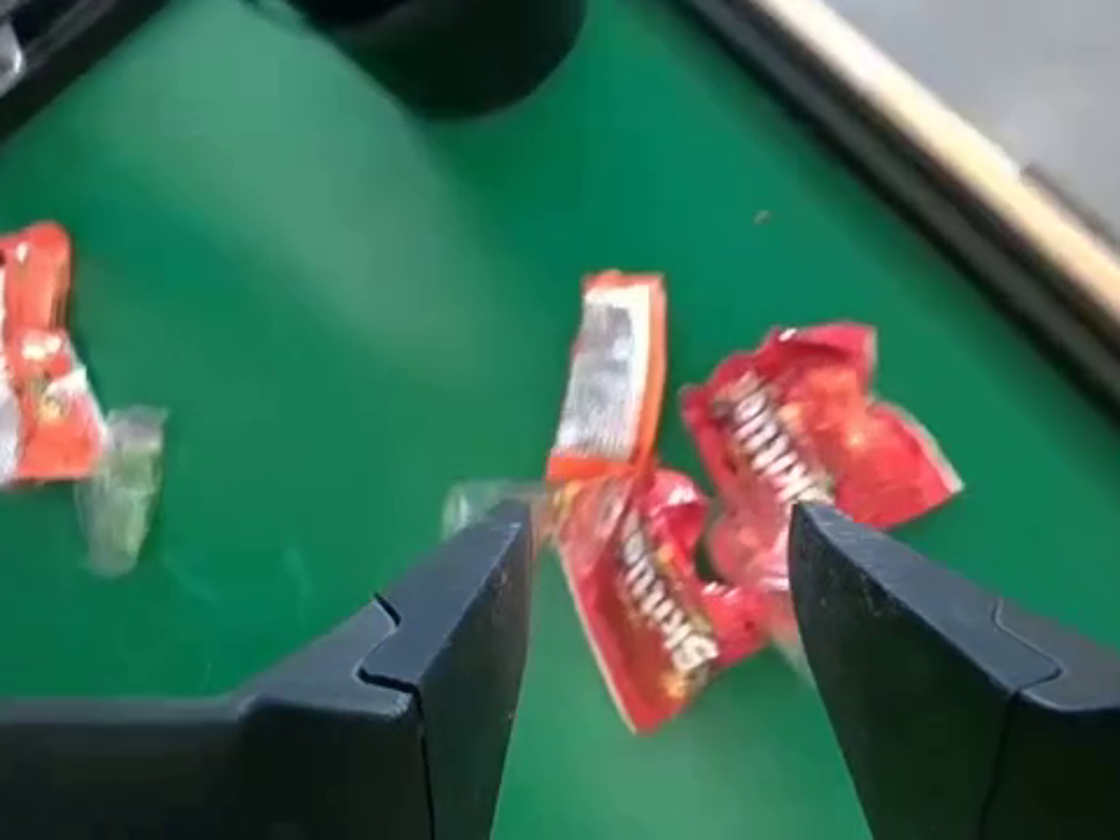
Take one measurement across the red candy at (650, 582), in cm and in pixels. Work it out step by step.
True span ~ 7.7 cm
Opposite edges: (604, 479), (699, 689)
Span in the image = sqrt((699 - 604)**2 + (689 - 479)**2) = 230 px
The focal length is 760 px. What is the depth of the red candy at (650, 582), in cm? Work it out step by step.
Depth = focal length * true span / span in the image = 760 * 7.7 / 230 = 25.4 cm
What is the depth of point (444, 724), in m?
0.066
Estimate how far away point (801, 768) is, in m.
0.240
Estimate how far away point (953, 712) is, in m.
0.066
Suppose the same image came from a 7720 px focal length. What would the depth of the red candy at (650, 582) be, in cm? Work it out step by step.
Depth = focal length * true span / span in the image = 7720 * 7.7 / 230 = 258.5 cm
